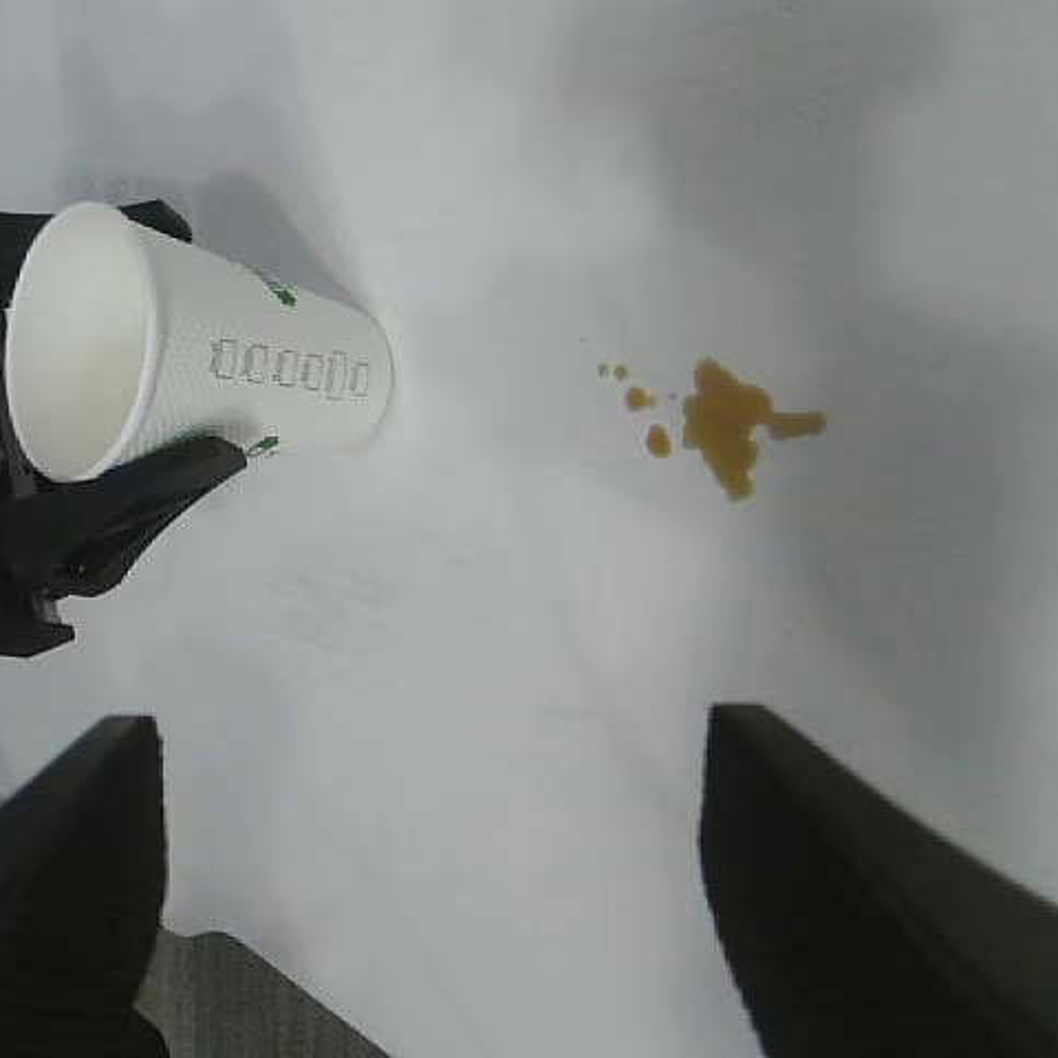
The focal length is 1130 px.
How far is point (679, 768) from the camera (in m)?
0.33
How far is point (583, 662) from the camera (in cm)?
35.0
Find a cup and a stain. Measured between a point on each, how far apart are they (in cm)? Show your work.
Cup: at (278, 369), depth ≈ 33.6 cm
Stain: at (724, 413), depth ≈ 30.9 cm
Gap in the image plane ≈ 12.6 cm
Depth gap = 33.6 - 30.9 = 2.7 cm
Total distance = √(gap in the image plane² + depth gap²) = √(12.6² + 2.7²) = 12.9 cm
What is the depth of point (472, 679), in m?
0.38
